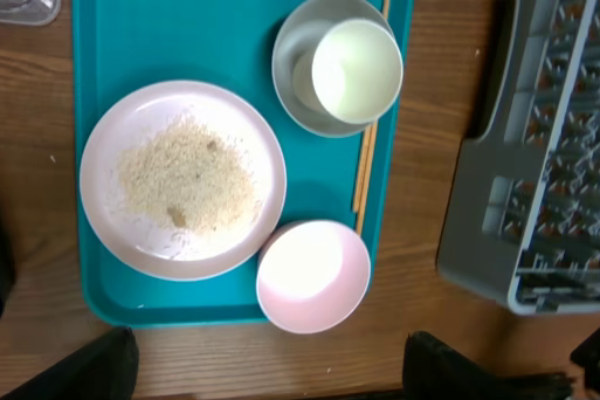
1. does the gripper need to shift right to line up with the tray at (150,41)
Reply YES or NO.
NO.
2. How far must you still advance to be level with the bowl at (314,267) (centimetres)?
28.1 cm in the pointing direction.
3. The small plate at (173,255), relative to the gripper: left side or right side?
Looks like left.
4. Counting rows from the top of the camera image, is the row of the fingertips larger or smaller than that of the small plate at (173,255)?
The row number is larger for the fingertips.
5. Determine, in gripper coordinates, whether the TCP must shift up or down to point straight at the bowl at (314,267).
It's down in the gripper's frame.
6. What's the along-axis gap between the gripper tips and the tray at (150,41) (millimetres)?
292 mm more.
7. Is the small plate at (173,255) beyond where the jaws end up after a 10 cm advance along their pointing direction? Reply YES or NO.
YES.
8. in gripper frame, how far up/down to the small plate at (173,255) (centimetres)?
Move 13.4 cm down.
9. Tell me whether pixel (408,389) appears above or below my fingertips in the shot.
Pixel (408,389) appears below the fingertips in the shot.
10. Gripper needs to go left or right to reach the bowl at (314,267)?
The answer is right.
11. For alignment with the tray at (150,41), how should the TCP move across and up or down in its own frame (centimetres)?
Go 10.7 cm left and 6.0 cm up.
